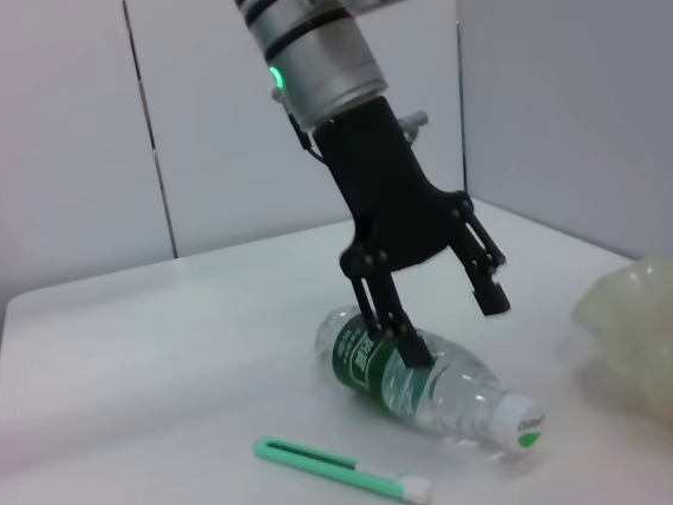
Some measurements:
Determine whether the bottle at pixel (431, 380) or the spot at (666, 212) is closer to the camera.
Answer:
the bottle at pixel (431, 380)
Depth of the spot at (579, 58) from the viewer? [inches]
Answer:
28.5 in
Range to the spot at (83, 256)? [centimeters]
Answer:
85.6 cm
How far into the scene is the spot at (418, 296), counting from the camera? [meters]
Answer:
0.696 m
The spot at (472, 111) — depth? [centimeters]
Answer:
92.7 cm
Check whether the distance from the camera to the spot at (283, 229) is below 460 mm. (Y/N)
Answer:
N
